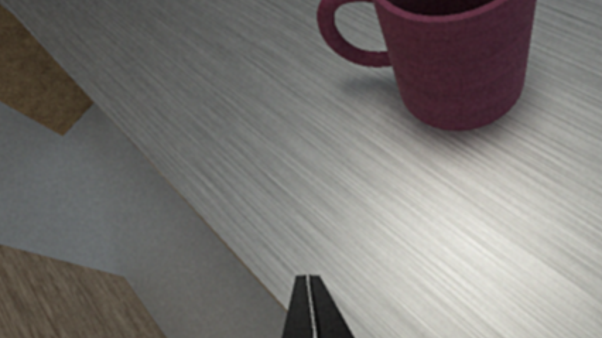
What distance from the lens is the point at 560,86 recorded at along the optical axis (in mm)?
269

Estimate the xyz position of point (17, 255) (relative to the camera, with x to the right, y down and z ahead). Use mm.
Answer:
(-505, 153, 816)

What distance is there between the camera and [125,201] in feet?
3.874

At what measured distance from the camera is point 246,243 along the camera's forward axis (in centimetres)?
29.7

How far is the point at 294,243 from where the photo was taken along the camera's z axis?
11.28 inches

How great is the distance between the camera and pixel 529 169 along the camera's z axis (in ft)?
0.850

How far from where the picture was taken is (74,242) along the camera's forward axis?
1186mm

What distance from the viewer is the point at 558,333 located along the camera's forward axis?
229 millimetres

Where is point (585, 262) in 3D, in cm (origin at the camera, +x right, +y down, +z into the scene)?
(13.6, 4.4, 23.5)

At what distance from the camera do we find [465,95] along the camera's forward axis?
9.50 inches

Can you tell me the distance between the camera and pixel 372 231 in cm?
27.4
